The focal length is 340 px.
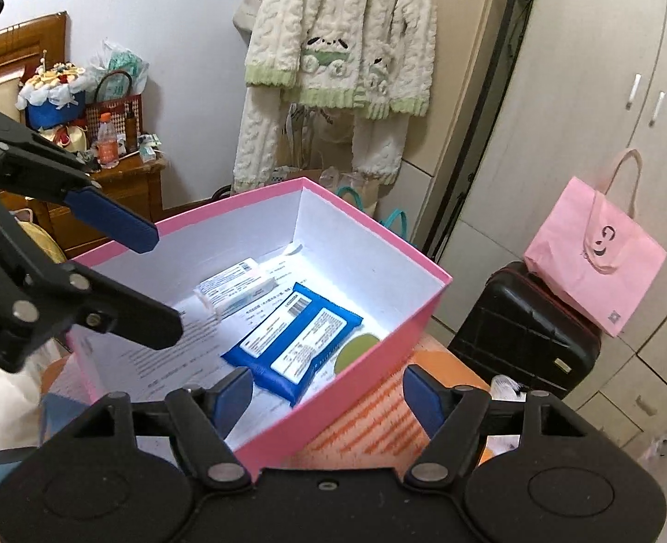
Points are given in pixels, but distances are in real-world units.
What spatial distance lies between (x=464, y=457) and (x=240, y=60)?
5.019 ft

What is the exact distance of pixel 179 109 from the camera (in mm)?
1187

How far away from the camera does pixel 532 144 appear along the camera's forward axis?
0.75 meters

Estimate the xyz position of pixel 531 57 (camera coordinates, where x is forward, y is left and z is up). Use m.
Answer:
(0.649, -0.507, 0.560)

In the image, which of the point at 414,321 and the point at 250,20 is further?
the point at 250,20

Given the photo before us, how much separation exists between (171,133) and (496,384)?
1.42 m

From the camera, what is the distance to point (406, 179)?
121.2 cm

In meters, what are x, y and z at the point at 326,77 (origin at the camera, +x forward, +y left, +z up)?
(0.779, 0.017, 0.497)

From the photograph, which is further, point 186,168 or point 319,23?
point 186,168

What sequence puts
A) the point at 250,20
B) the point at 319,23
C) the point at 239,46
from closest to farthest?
the point at 319,23 → the point at 250,20 → the point at 239,46

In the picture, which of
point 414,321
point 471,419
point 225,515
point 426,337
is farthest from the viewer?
point 426,337

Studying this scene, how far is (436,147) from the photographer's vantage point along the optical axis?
107.8 cm

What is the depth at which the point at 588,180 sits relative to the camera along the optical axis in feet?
2.21

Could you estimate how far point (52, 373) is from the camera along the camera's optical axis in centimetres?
25.0

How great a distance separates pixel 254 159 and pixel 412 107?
0.48 meters

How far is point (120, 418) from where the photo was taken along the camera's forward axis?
6.7 cm

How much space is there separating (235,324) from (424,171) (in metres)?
0.99

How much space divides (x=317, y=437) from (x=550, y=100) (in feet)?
2.96

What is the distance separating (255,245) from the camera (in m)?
0.39

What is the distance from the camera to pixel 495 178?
865mm

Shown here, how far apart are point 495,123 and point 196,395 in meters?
0.98

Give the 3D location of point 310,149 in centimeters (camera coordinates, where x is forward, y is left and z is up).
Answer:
(143.5, 9.8, 53.3)

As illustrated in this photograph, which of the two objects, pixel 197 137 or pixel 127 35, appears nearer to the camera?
pixel 127 35
